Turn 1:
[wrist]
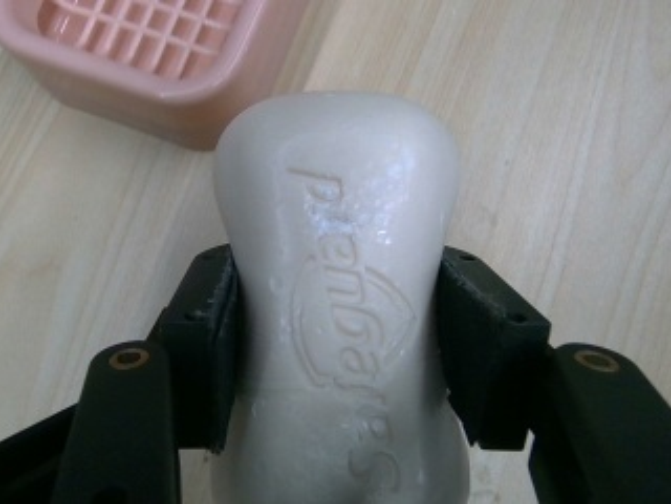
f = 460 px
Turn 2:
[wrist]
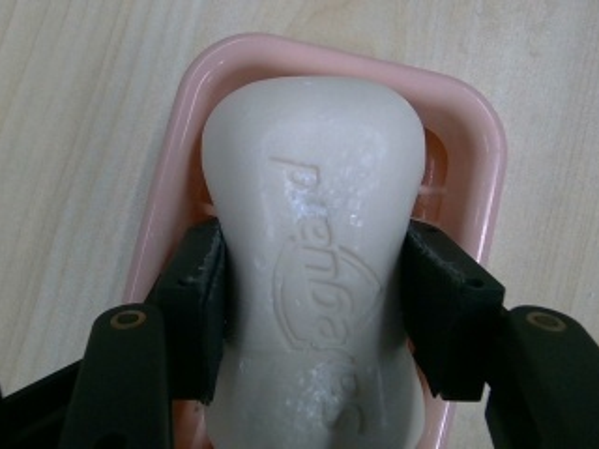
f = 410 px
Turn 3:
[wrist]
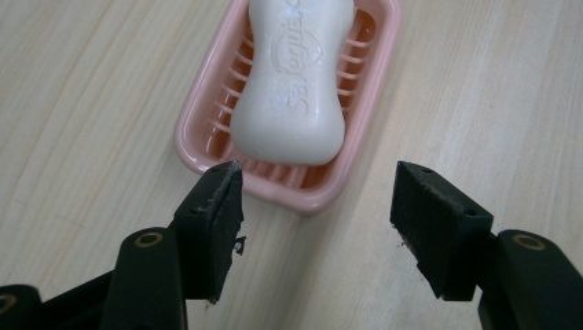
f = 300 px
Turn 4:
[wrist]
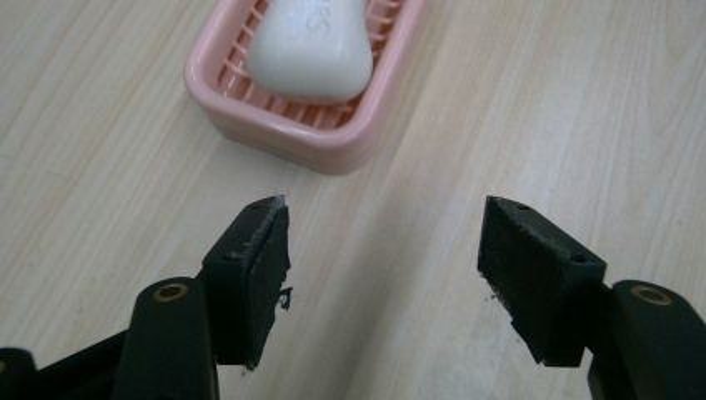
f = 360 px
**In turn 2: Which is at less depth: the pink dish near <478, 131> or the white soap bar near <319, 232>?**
The white soap bar

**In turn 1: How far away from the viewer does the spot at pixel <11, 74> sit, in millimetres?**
156 millimeters

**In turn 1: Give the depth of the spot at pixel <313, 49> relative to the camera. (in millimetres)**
164 millimeters

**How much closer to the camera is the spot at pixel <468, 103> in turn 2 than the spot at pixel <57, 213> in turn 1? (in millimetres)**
46 millimeters

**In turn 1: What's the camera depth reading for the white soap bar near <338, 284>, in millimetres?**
72 millimeters

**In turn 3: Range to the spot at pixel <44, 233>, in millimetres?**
165 millimeters

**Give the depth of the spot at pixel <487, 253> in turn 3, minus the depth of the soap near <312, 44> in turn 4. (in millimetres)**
-64 millimeters

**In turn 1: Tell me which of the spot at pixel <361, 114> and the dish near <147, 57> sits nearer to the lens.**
The spot at pixel <361, 114>

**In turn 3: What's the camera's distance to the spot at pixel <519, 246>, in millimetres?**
65 millimeters

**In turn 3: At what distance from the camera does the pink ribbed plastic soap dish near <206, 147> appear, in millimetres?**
150 millimeters

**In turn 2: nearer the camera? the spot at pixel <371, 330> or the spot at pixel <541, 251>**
The spot at pixel <371, 330>

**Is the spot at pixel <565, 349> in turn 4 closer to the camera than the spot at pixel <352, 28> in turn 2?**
Yes

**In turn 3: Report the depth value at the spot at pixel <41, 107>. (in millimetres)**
179 millimeters

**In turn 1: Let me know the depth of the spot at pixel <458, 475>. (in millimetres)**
79 millimeters

